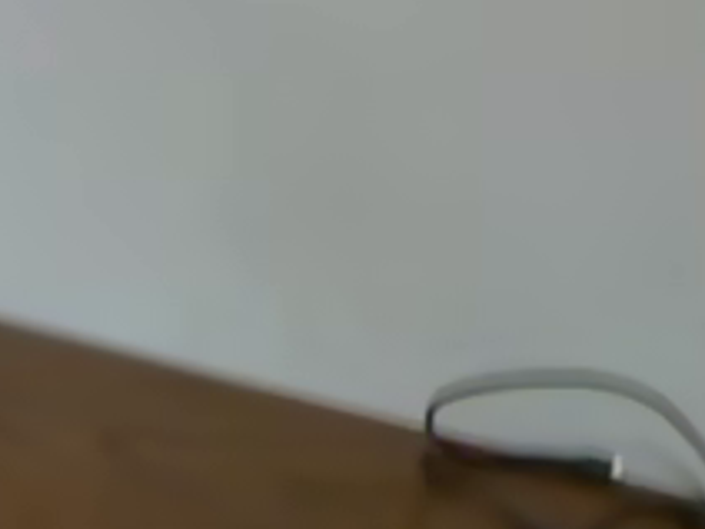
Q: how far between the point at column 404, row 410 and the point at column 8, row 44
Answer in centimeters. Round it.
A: 34
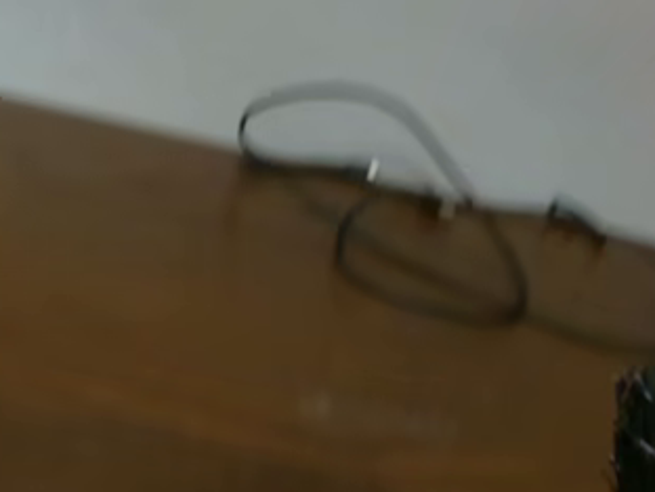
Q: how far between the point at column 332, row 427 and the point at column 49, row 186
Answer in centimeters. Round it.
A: 29
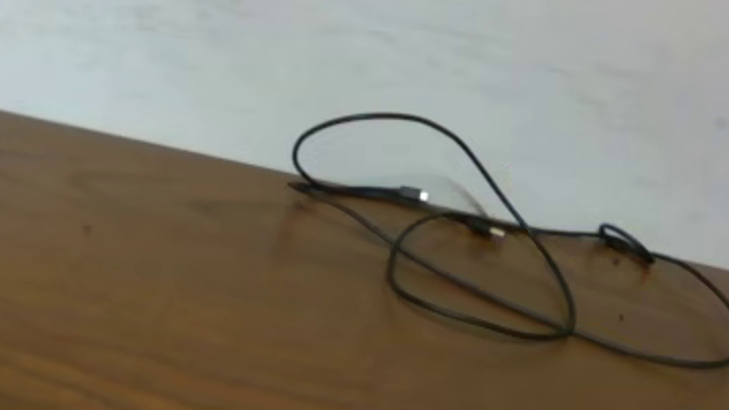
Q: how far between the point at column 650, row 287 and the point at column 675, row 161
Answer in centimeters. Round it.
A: 12
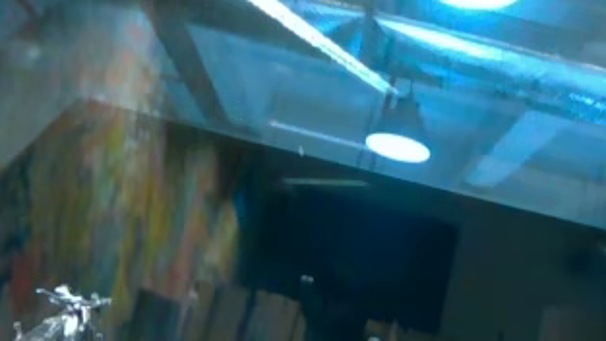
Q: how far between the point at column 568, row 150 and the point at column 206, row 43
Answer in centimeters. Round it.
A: 76
